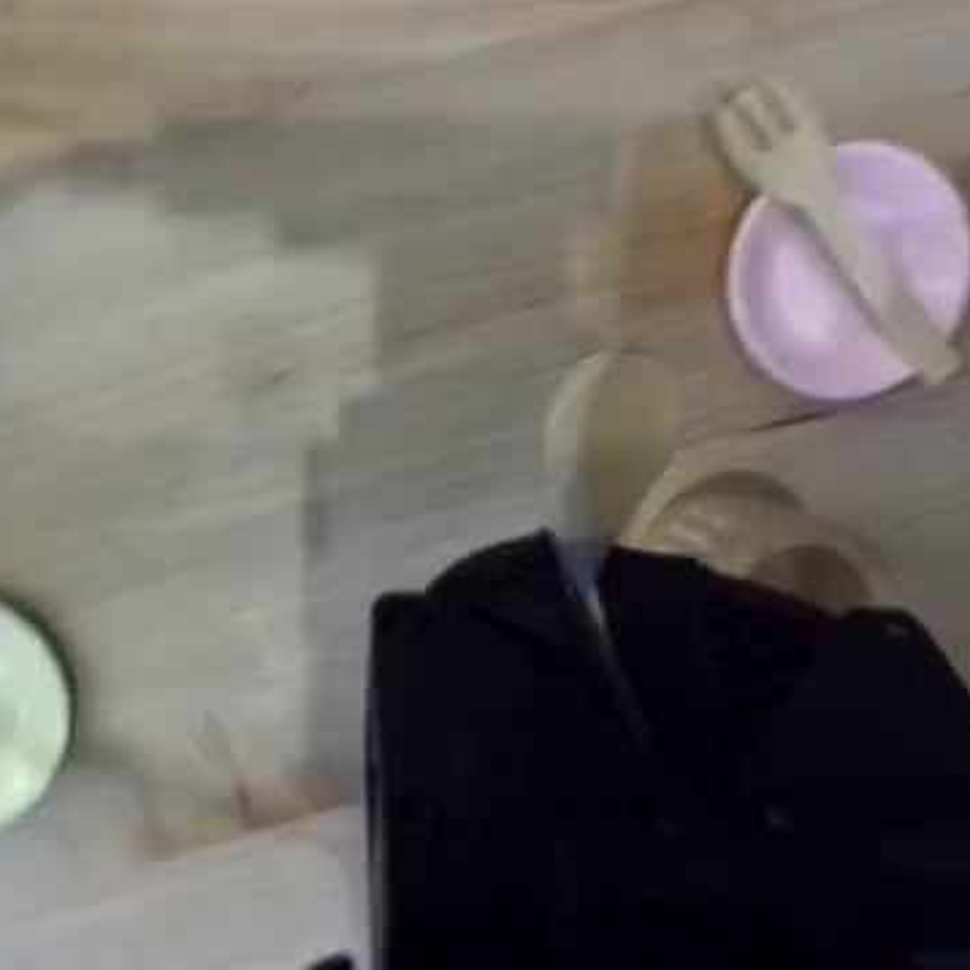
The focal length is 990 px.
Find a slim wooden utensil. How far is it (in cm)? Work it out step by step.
Location: (768, 120)
Opposite edges: (736, 92), (944, 338)
Size in pixels = sqrt((944 - 736)**2 + (338 - 92)**2) = 322 px
Real size ~ 10.2 cm
Distance = focal length * real size / size in pixels = 990 * 10.2 / 322 = 31.4 cm
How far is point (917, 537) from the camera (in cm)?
34.2
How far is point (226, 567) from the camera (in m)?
0.327
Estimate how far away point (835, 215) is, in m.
0.305
